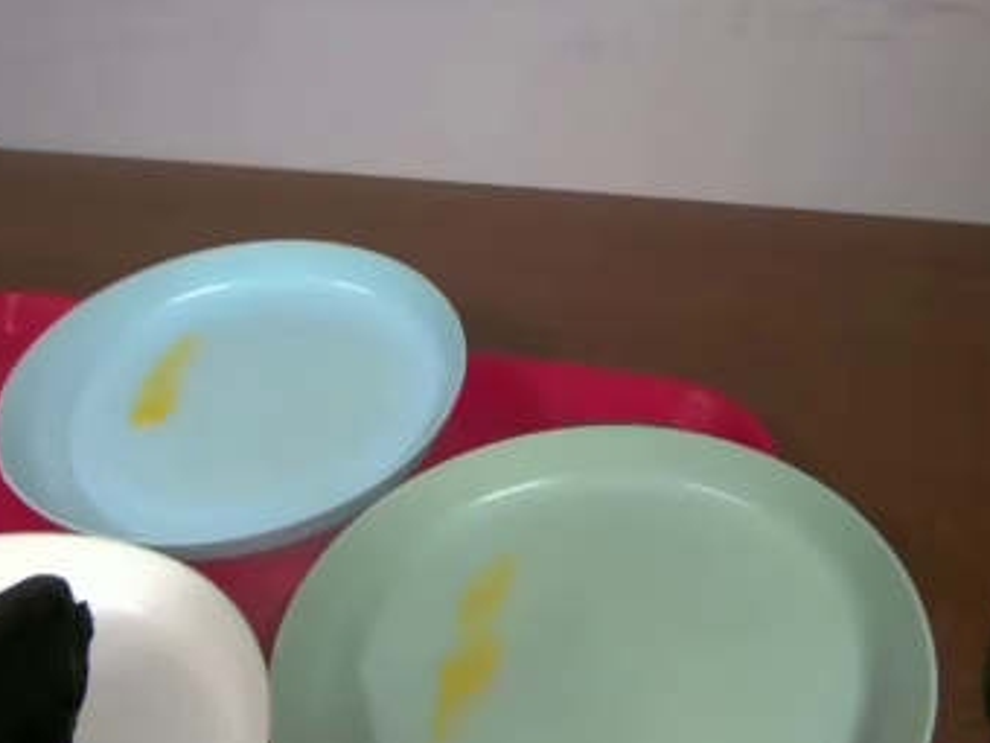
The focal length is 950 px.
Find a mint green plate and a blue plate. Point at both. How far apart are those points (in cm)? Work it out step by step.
Mint green plate: at (607, 630), depth ≈ 29.6 cm
Blue plate: at (225, 403), depth ≈ 40.1 cm
Offset in the image plane ≈ 16.4 cm
Depth offset = 40.1 − 29.6 = 10.5 cm
Distance = √(offset in the image plane² + depth offset²) = √(16.4² + 10.5²) = 19.5 cm
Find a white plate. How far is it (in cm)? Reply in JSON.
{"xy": [173, 718], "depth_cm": 27.3}
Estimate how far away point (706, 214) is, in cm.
61.2
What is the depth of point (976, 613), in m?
0.321
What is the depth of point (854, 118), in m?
0.588
